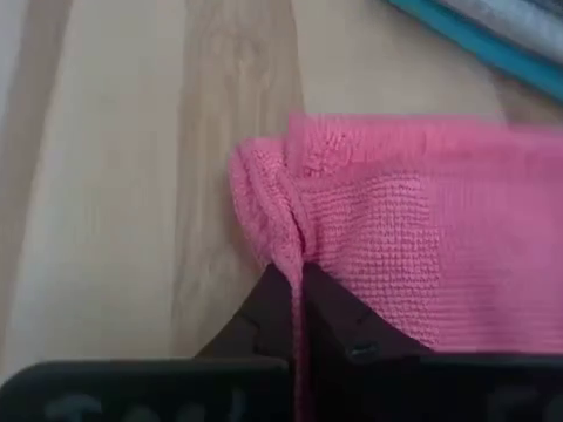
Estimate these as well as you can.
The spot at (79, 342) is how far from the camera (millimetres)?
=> 97 mm from the camera.
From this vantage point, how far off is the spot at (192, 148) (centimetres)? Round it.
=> About 13 cm.
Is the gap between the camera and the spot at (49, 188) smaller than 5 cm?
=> No.
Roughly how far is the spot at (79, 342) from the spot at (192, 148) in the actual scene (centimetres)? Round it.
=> About 7 cm, straight-line.
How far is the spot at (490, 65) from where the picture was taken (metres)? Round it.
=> Looks like 0.18 m.
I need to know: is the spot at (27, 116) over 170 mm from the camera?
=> No.
